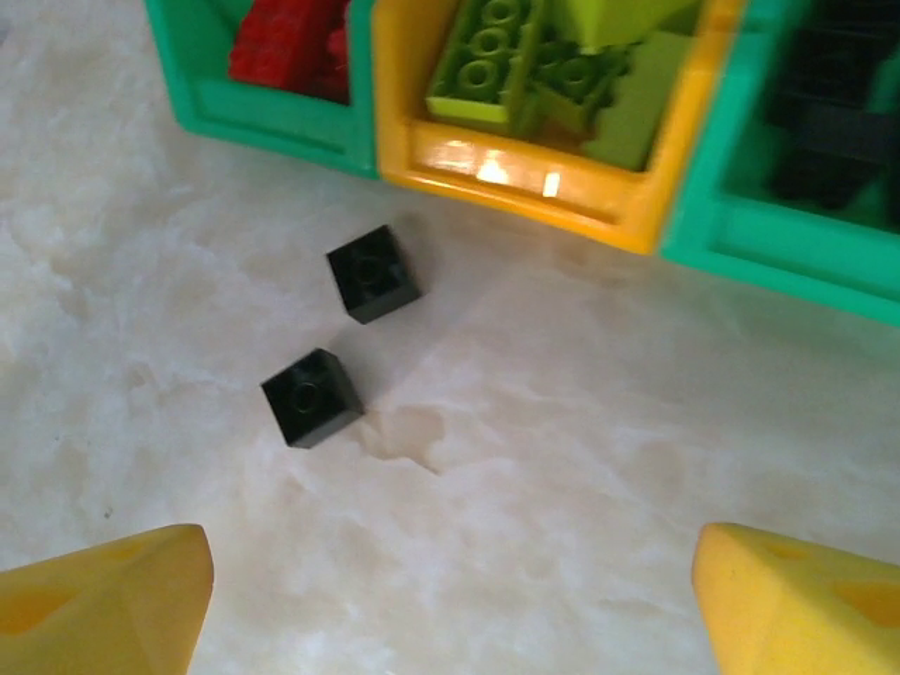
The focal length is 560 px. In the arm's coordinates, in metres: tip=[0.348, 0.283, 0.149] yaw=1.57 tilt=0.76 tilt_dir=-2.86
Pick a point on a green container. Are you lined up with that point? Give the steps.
Green container: pixel (314, 130)
Where the gripper would land, going straight down: (539, 522)
Error right in the image ≈ -0.087 m
Error up in the image ≈ 0.168 m
Image right, in the arm's axes = (cos(yaw), sin(yaw)) = (cos(1.57), sin(1.57)) = (0.001, 1.000)
Image up, in the arm's axes = (-sin(yaw), cos(yaw)) = (-1.000, 0.001)
Move = error right × image right + error up × image up = -0.087 × (0.001, 1.000) + 0.168 × (-1.000, 0.001) = (-0.168, -0.087) m
Goal = tip + move = (0.348, 0.283) + (-0.168, -0.087) = (0.180, 0.196) m
Length of the move = √((-0.168)² + (-0.087)²) = 0.189 m
Lined up (within 0.02 m)? 0.189 ≥ 0.02, so no
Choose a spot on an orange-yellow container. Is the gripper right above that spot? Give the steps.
Orange-yellow container: pixel (549, 182)
Where the gripper would land, going straight down: (539, 522)
Error right in the image ≈ 0.014 m
Error up in the image ≈ 0.125 m
Image right, in the arm's axes = (cos(yaw), sin(yaw)) = (cos(1.57), sin(1.57)) = (0.001, 1.000)
Image up, in the arm's axes = (-sin(yaw), cos(yaw)) = (-1.000, 0.001)
Move = error right × image right + error up × image up = 0.014 × (0.001, 1.000) + 0.125 × (-1.000, 0.001) = (-0.125, 0.014) m
Goal = tip + move = (0.348, 0.283) + (-0.125, 0.014) = (0.223, 0.297) m
Length of the move = √((-0.125)² + 0.014²) = 0.126 m
Lined up (within 0.02 m)? 0.126 ≥ 0.02, so no
